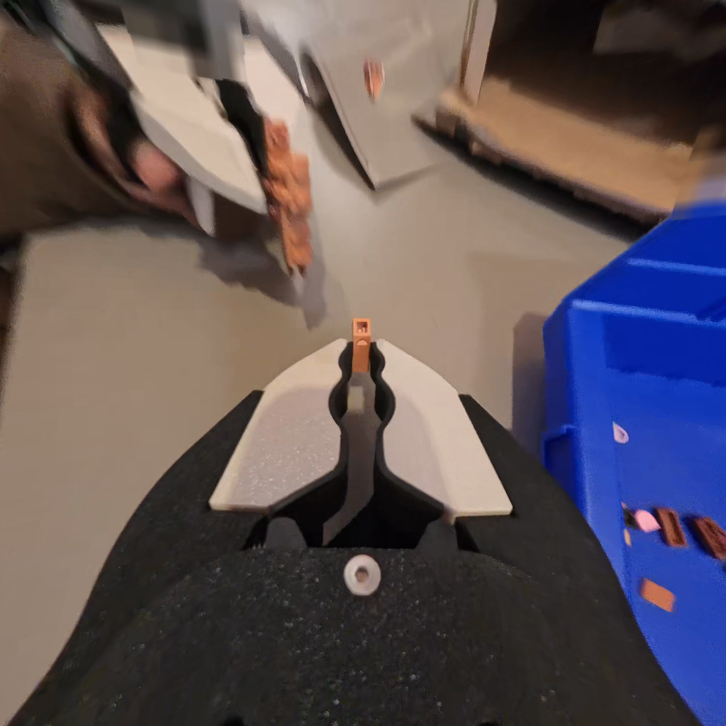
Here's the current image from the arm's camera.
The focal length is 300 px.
1. Tell me how far into the scene the surface at 588,515 sits, measured from the camera.
A. 0.058 meters
B. 0.030 meters
C. 0.111 meters
C
2. In this picture, how far from the camera is the surface at 330,428?
A. 0.041 meters
B. 0.020 meters
C. 0.082 meters
D. 0.010 meters
C
3. What's the z-distance of the surface at 76,663 from the camera?
A. 0.043 meters
B. 0.087 meters
A
4. What's the depth to the surface at 370,508?
A. 0.163 meters
B. 0.308 meters
C. 0.579 meters
D. 1.090 meters
A
5. how much behind the surface at 42,681 is the surface at 507,155
A. 0.182 meters
B. 0.086 meters
C. 0.125 meters
A
6. In this picture, how far from the camera is the surface at 197,598?
A. 0.005 meters
B. 0.011 meters
C. 0.047 meters
D. 0.023 meters
C
7. Could you work out the distance between the surface at 76,663 and the surface at 330,428?
A. 0.096 meters
B. 0.164 meters
C. 0.280 meters
D. 0.056 meters
D
8. What's the length of the vector from the surface at 370,508 to the surface at 42,681?
A. 0.135 meters
B. 0.245 meters
C. 0.443 meters
D. 0.075 meters
A
